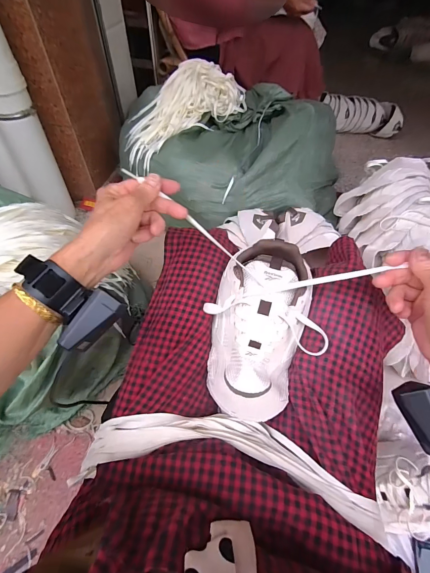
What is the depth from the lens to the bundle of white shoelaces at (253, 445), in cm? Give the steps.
Edges: (90, 444), (379, 511)
Physical size across the line of sight ≈ 34.2 cm
Size in pixels = √((379 − 90)² + (511 − 444)²) = 297 px
Focal length ≈ 290 px
Distance = focal length × physical size ÷ size in pixels = 290 × 34.2 ÷ 297 = 33.4 cm
